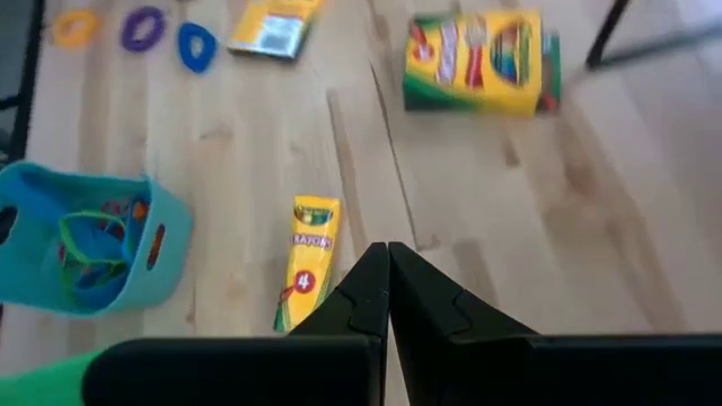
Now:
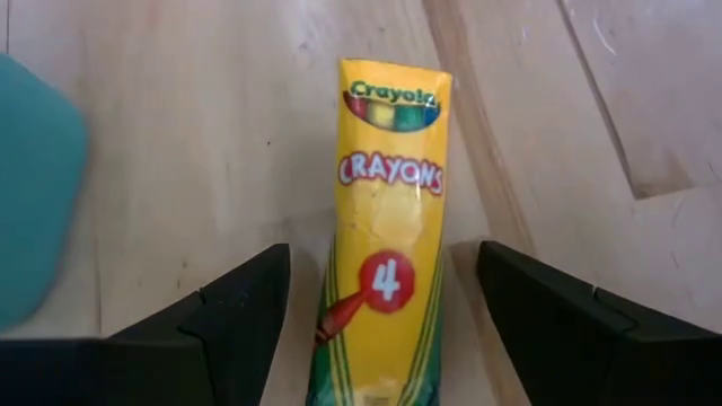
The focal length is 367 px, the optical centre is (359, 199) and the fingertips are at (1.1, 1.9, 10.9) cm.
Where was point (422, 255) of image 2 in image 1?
[319, 272]
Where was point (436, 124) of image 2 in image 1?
[329, 222]
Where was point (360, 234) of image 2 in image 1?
[295, 264]
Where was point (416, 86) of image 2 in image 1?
[322, 206]
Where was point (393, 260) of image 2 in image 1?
[307, 273]
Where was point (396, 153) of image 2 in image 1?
[311, 233]
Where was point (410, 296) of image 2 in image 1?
[312, 287]
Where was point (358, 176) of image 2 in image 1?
[296, 242]
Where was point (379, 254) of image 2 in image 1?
[302, 271]
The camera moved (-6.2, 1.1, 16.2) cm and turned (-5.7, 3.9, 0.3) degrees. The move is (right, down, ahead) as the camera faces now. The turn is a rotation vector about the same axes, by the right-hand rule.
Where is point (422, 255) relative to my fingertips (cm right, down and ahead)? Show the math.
Match in image 1: (319, 272)
Lens distortion: small
Corrected for the turn = (319, 272) rotated by (5.7, -3.9, -0.3) degrees = (295, 235)
Disparity in x = 295 - 422 = -127 px
Pixels from centre = 295 - 359 = -64 px
Depth = (focal length * move right - pixels from centre * move ahead) / disparity = (367 * (-6.2) - (-64) * 16.2) / (-127) = (-2275.4 - (-1036.8)) / (-127) = -1238.6 / (-127) = 9.8 cm
Right of the camera = (x - centre x) * depth / focal length = (422 - 359) * 9.8 / 367 = 1.7 cm
Down from the camera = (y - centre y) * depth / focal length = (255 - 199) * 9.8 / 367 = 1.5 cm
Offset = (right, down, depth) - fingertips = (1.7, 1.5, 9.8) - (1.1, 1.9, 10.9) = (0.6, -0.4, -1.1) cm
Between the fingers? yes
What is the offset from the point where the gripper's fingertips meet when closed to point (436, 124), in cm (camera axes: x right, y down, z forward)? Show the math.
Match in image 1: (329, 222)
Lens distortion: small
Corrected for the turn = (329, 222) rotated by (5.7, -3.9, -0.3) degrees = (304, 186)
Disparity in x = 304 - 436 = -132 px
Pixels from centre = 304 - 359 = -55 px
Depth = (focal length * move right - pixels from centre * move ahead) / disparity = (367 * (-6.2) - (-55) * 16.2) / (-132) = (-2275.4 - (-891)) / (-132) = -1384.4 / (-132) = 10.5 cm
Right of the camera = (x - centre x) * depth / focal length = (436 - 359) * 10.5 / 367 = 2.2 cm
Down from the camera = (y - centre y) * depth / focal length = (124 - 199) * 10.5 / 367 = -2.1 cm
Offset = (right, down, depth) - fingertips = (2.2, -2.1, 10.5) - (1.1, 1.9, 10.9) = (1.1, -4.0, -0.4) cm
Between the fingers? no
